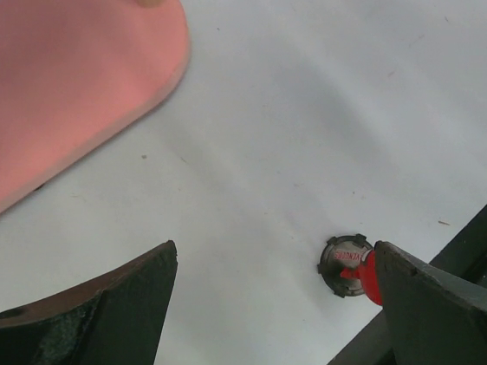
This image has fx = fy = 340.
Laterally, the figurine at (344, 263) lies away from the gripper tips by 6 centimetres right.
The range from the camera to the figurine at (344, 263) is 30 centimetres.
